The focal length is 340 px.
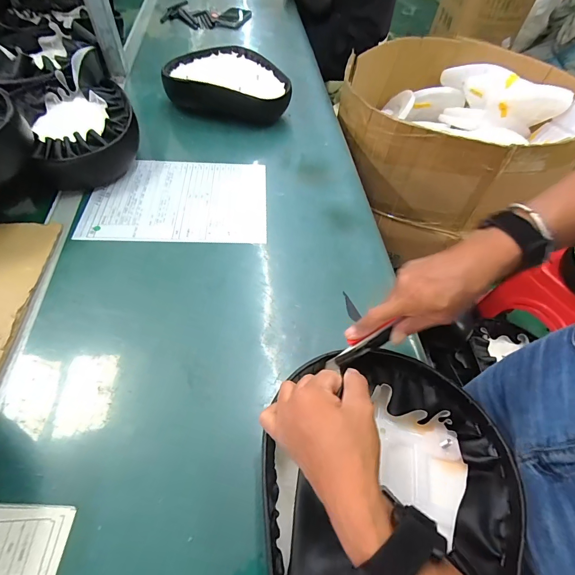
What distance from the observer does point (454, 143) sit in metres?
0.692

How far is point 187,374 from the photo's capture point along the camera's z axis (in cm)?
40.0

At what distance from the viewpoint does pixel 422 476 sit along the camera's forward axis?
311mm

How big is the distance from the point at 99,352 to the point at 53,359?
0.168 feet

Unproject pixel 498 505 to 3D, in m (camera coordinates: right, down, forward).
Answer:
(0.180, 0.186, 0.287)

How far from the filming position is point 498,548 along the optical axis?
269 millimetres

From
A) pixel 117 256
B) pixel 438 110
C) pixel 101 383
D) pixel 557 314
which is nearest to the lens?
pixel 101 383

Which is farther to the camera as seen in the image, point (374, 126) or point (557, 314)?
point (557, 314)

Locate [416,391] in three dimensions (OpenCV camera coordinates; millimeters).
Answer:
(133, 107, 346)

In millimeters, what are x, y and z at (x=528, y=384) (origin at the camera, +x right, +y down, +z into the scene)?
(299, 120, 417)

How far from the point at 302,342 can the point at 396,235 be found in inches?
23.22

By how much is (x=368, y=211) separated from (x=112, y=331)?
44.3 centimetres

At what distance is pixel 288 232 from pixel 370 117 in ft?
1.195

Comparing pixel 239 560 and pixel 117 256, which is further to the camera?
pixel 117 256

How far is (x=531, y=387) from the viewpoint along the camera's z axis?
1.350 ft

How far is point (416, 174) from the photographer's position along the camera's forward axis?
2.477 feet

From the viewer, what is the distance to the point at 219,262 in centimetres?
50.8

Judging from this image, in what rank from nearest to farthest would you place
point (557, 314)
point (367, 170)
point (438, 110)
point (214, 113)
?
point (214, 113) → point (367, 170) → point (557, 314) → point (438, 110)

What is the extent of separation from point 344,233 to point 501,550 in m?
0.427

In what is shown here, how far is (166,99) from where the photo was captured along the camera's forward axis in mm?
788

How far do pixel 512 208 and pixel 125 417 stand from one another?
0.448 meters

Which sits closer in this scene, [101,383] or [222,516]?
[222,516]

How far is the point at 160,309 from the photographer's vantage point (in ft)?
1.460
